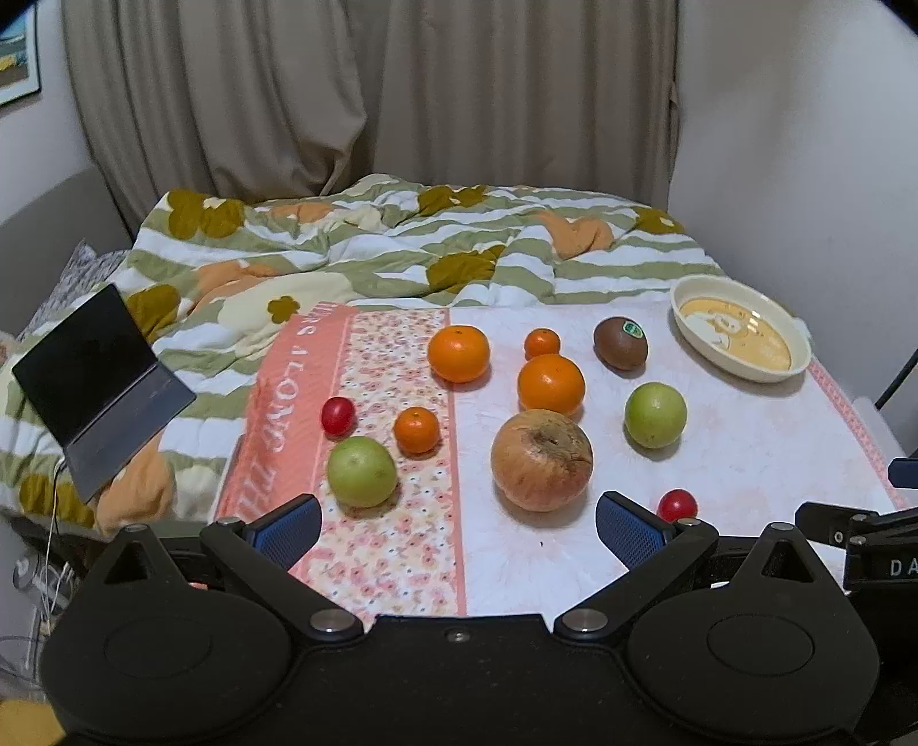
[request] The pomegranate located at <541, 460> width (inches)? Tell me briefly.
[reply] I'd estimate 2.7 in.
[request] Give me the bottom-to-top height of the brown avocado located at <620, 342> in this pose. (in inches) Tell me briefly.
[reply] It stands 1.6 in high.
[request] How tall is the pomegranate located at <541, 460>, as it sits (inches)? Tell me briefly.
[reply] It stands 2.4 in high.
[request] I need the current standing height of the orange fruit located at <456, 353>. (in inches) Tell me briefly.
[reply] Its top is 1.6 in up.
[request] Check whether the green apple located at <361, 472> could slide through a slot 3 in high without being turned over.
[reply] yes
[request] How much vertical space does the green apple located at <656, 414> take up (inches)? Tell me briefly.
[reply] I'd say 1.9 in.
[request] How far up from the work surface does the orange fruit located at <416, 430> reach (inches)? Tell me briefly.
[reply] I'd say 1.2 in.
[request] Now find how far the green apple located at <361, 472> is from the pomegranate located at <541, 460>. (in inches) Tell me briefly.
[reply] Roughly 4.7 in.
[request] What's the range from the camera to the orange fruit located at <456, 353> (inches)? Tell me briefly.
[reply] The camera is 14.8 in from the orange fruit located at <456, 353>.
